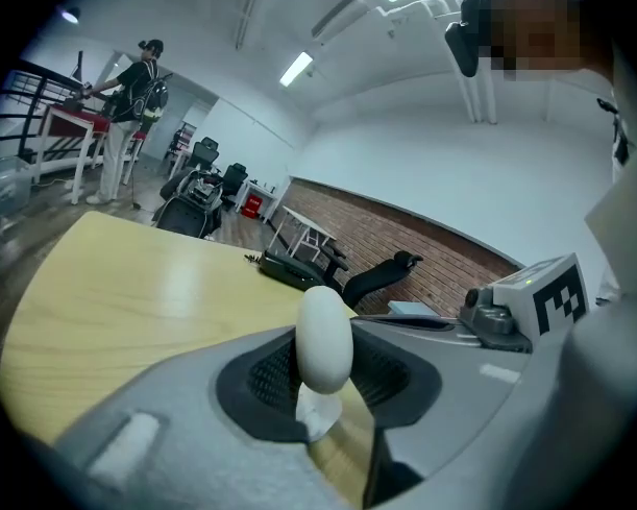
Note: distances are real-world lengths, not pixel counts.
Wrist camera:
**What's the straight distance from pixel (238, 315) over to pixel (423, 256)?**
1.55 metres

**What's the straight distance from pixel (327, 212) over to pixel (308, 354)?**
2.55 metres

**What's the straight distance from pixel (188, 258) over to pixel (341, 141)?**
3.32 metres

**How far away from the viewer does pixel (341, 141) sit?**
2.63 metres

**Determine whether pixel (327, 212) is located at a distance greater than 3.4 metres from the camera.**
No

